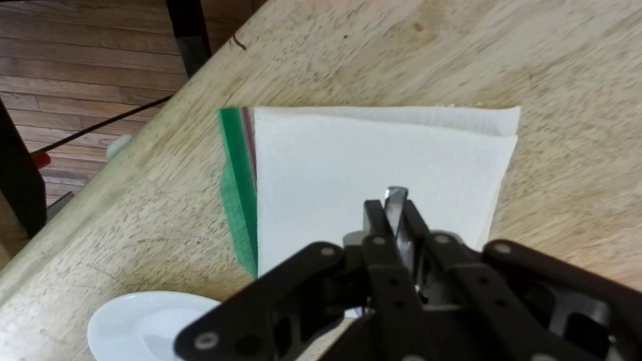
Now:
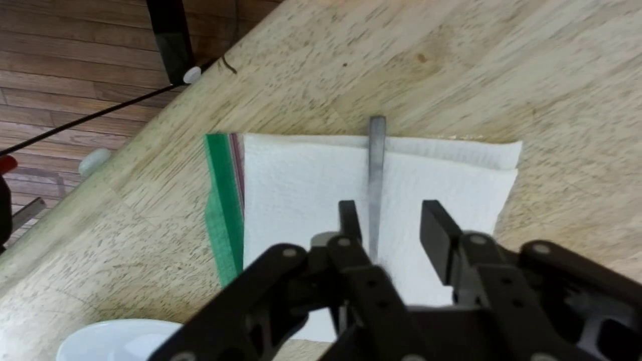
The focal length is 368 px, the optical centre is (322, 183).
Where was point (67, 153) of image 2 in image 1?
[95, 156]
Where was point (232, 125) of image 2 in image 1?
[243, 99]
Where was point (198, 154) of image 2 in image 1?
[213, 128]
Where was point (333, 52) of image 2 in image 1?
[334, 25]
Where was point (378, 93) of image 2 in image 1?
[378, 63]
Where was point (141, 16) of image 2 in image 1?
[163, 22]
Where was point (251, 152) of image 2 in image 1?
[261, 125]
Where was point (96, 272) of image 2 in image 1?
[122, 247]
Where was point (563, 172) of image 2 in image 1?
[563, 137]
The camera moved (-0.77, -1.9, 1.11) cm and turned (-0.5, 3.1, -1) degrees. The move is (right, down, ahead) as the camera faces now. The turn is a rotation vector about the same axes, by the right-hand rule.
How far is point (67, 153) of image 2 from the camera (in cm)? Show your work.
Same point in image 1: (95, 156)
Lens distortion: small
With the camera's turn undone = (95, 156) rotated by (0.5, -3.1, 1) degrees = (67, 147)
Shift in y = 147 - 153 = -6 px, too small to triangulate
Depth by eye ~ 125.9 cm
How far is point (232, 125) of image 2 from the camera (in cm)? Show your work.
Same point in image 1: (243, 99)
Lens distortion: small
With the camera's turn undone = (243, 99) rotated by (0.5, -3.1, 1) degrees = (223, 93)
Shift in y = 93 - 125 = -32 px
Pixels from centre = 93 - 183 = -90 px
Depth = (focal length * move down - pixels from centre * move ahead) / shift = (368 * (-1.9) - (-90) * 1.11) / (-32) = (-699.2 - (-99.9)) / (-32) = -599.3 / (-32) = 18.7 cm
